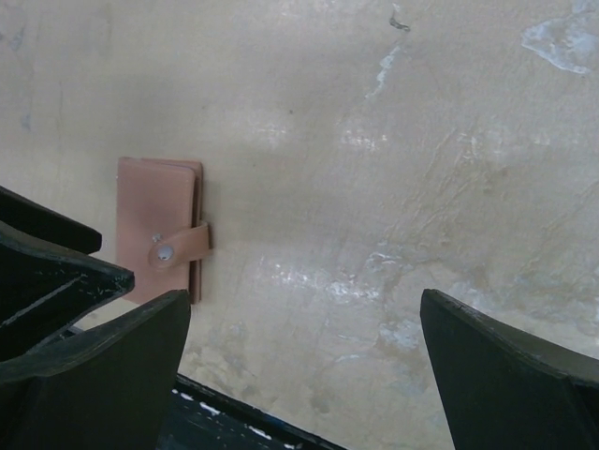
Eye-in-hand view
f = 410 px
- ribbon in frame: no
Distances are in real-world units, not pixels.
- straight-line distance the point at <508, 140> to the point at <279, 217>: 0.137 m
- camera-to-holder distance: 0.284 m
